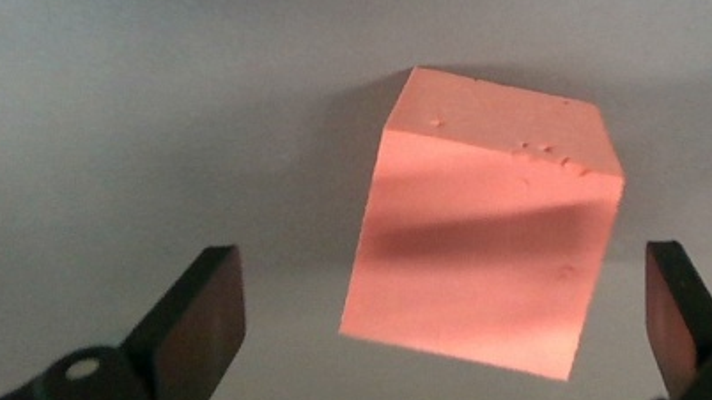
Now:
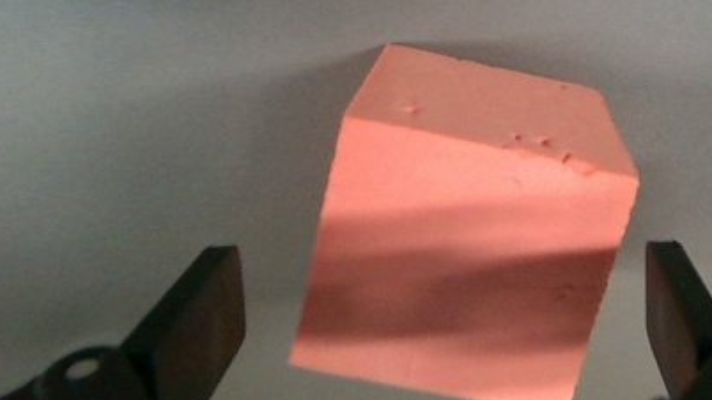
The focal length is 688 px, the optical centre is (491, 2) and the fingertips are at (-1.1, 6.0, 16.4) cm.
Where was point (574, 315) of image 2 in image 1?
[573, 292]
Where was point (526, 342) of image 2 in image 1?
[533, 315]
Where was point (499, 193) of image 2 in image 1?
[510, 191]
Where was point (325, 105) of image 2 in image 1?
[363, 120]
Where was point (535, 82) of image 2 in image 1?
[541, 98]
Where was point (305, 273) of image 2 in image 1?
[351, 258]
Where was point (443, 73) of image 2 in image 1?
[463, 92]
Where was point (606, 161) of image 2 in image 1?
[598, 164]
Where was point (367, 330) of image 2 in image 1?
[402, 305]
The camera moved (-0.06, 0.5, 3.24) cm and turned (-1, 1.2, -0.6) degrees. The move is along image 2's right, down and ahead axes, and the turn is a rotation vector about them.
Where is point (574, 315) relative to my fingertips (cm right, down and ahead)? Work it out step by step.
Match in image 1: (573, 292)
Lens distortion: small
Corrected for the turn = (573, 292) rotated by (1, -1.2, 0.6) degrees = (555, 278)
Disparity in y = 278 - 315 = -37 px
Pixels from centre = 278 - 2 = 276 px
Depth = (focal length * move down - pixels from centre * move ahead) / disparity = (688 * 0.5 - 276 * 3.24) / (-37) = (344 - 894.24) / (-37) = -550.24 / (-37) = 14.9 cm
Right of the camera = (x - centre x) * depth / focal length = (574 - 491) * 14.9 / 688 = 1.8 cm
Down from the camera = (y - centre y) * depth / focal length = (315 - 2) * 14.9 / 688 = 6.8 cm
From the fingertips = (right, down, depth) - fingertips = (1.8, 6.8, 14.9) - (-1.1, 6.0, 16.4) = (2.9, 0.8, -1.5) cm
Would the fingertips close on that exact spot? maybe
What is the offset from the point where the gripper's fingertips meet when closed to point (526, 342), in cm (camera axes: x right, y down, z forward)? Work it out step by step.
Match in image 1: (533, 315)
Lens distortion: small
Corrected for the turn = (533, 315) rotated by (1, -1.2, 0.6) degrees = (515, 301)
Disparity in y = 301 - 342 = -41 px
Pixels from centre = 301 - 2 = 299 px
Depth = (focal length * move down - pixels from centre * move ahead) / disparity = (688 * 0.5 - 299 * 3.24) / (-41) = (344 - 968.76) / (-41) = -624.76 / (-41) = 15.2 cm
Right of the camera = (x - centre x) * depth / focal length = (526 - 491) * 15.2 / 688 = 0.8 cm
Down from the camera = (y - centre y) * depth / focal length = (342 - 2) * 15.2 / 688 = 7.5 cm
From the fingertips = (right, down, depth) - fingertips = (0.8, 7.5, 15.2) - (-1.1, 6.0, 16.4) = (1.9, 1.5, -1.2) cm
Would the fingertips close on that exact spot? maybe
